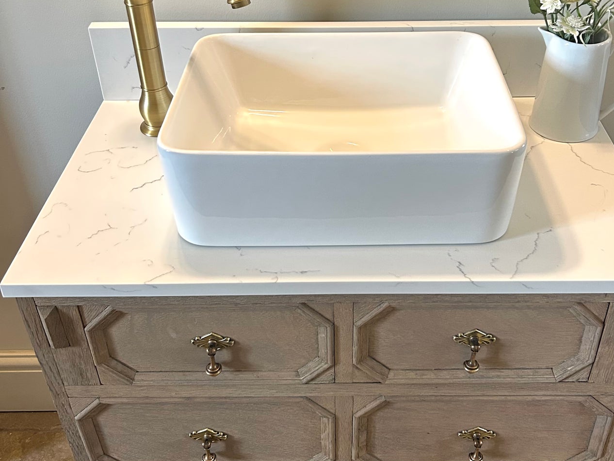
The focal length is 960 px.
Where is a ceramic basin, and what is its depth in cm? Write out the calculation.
Pixel: (343, 140)
Edge pixels: (158, 143), (522, 138)
Apparent span = sqrt((522 - 158)^2 + (143 - 138)^2) = 364 px
Actual span: about 50.6 cm
Distance = focal length * actual span / apparent span = 960 * 50.6 / 364 = 133.5 cm
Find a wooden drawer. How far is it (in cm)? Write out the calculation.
Pixel: (176, 353)
Edge pixels: (47, 331), (332, 345)
Apparent span = sqrt((332 - 47)^2 + (345 - 331)^2) = 285 px
Actual span: about 38.4 cm
Distance = focal length * actual span / apparent span = 960 * 38.4 / 285 = 129.3 cm
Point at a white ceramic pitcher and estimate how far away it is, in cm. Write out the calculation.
Pixel: (575, 87)
Edge pixels: (547, 137), (607, 31)
Apparent span = sqrt((607 - 547)^2 + (137 - 31)^2) = 122 px
Actual span: about 17.9 cm
Distance = focal length * actual span / apparent span = 960 * 17.9 / 122 = 140.9 cm
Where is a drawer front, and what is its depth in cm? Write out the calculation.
Pixel: (234, 455)
Edge pixels: (81, 436), (333, 435)
Apparent span = sqrt((333 - 81)^2 + (436 - 435)^2) = 252 px
Actual span: about 36.4 cm
Distance = focal length * actual span / apparent span = 960 * 36.4 / 252 = 138.7 cm
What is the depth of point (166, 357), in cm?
130.4
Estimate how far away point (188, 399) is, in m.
1.344
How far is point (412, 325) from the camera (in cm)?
127.7
